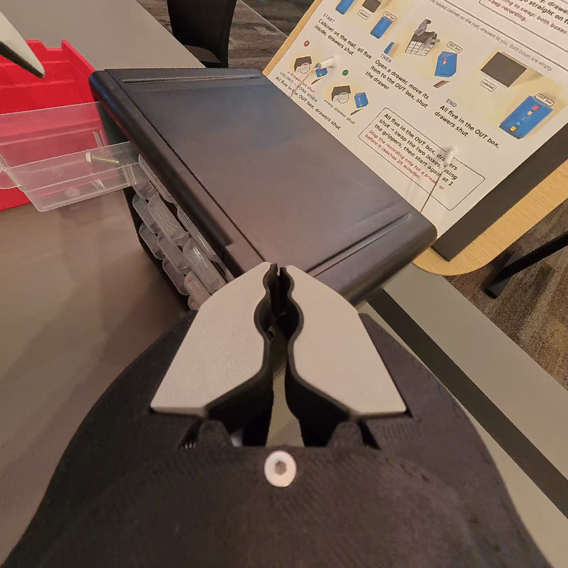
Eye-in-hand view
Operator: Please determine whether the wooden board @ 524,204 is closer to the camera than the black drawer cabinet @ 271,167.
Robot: no
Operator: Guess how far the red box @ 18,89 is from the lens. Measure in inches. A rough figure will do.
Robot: That's 16 inches.
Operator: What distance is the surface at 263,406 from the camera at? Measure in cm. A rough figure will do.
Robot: Its depth is about 8 centimeters.
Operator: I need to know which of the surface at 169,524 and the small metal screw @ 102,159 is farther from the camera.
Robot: My answer is the small metal screw @ 102,159.
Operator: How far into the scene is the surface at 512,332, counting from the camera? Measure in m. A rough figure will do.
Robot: The depth is 1.49 meters.
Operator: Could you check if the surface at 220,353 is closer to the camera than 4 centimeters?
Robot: no
